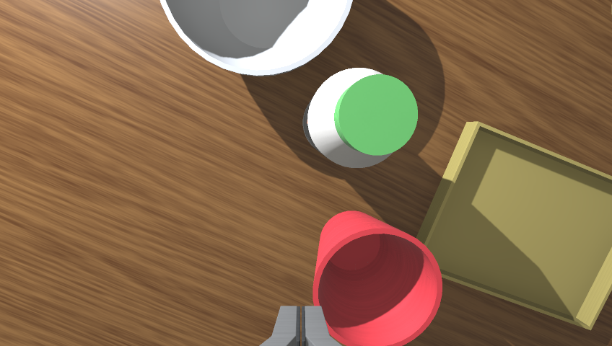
**Question:** How far past the fingertips, in the pointing direction, is the tray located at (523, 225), in centimetres? Digits only.
**Answer:** 10.2

**Question:** Determine how far the end effector tips are from the cup. (in centimetres) Digits only.
**Answer:** 9.5

**Question:** In tool terms, how much left/right and up/down until the tool tip points at the bottle located at (360, 117), in centimetres? Digits only. Use signs: + is right and up.
**Answer:** 2.2, 9.0

**Question:** Say how the jaws should travel, in their own frame, to arrive at the spot at pixel (309, 180). (in centimetres) Digits only. Use signs: + is right and up and forward.
**Answer:** 0.6, 5.3, 9.8

**Question:** Find the gripper displacement, left-right and up-down in the camera view, that aligns it with the tray. (in centimetres) Digits only. Positive means right and up.
**Answer:** 17.6, 1.6

